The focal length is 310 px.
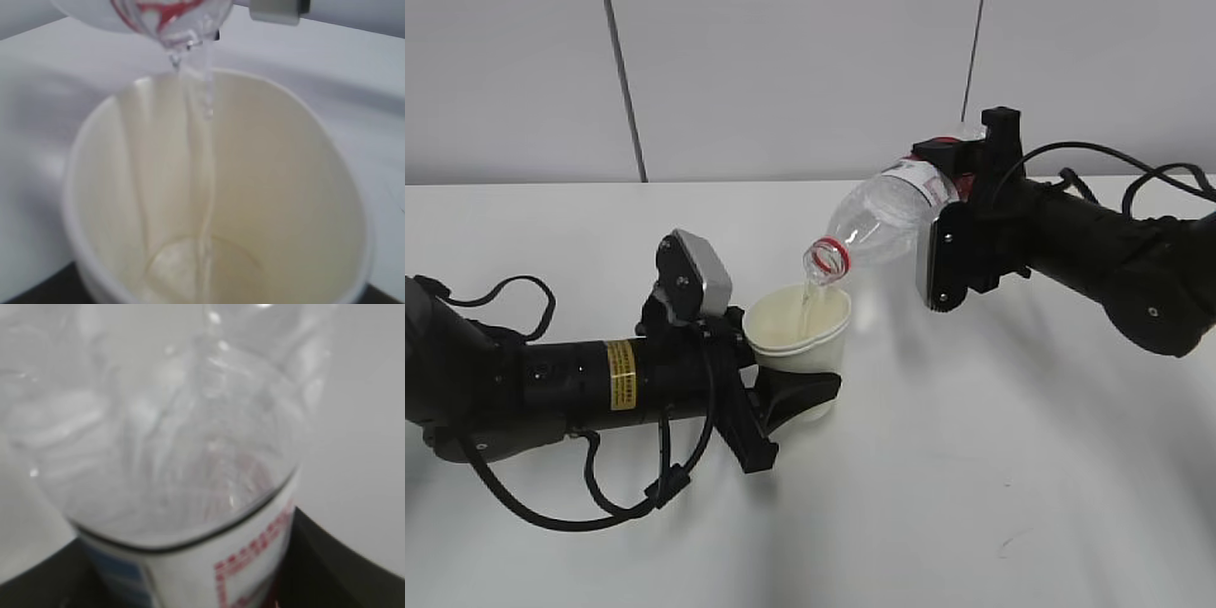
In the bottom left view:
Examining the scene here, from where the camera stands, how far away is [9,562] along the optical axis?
0.659ft

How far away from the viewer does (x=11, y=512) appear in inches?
8.10

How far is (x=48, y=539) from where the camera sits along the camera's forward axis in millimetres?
234

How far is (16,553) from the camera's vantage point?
0.21 m

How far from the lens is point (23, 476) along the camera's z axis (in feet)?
0.72

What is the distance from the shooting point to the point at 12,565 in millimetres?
203
